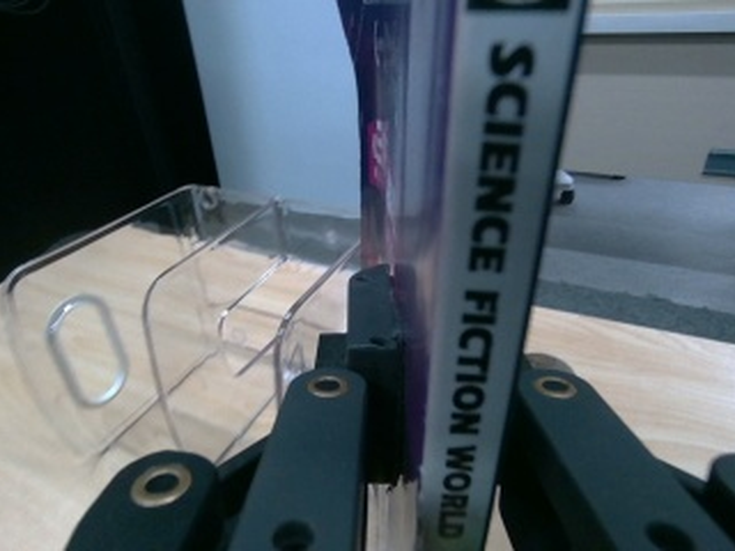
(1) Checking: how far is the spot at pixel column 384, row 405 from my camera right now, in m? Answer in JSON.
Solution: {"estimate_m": 0.081}
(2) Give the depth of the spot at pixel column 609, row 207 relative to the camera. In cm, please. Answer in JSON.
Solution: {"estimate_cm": 182.7}
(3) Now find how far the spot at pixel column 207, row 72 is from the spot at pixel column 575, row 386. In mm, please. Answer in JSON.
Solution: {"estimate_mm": 1764}
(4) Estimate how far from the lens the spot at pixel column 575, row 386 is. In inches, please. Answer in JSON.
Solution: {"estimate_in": 2.8}
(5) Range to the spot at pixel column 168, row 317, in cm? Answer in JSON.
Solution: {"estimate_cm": 26.8}
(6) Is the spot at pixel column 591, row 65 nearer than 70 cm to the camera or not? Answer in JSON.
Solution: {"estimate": false}
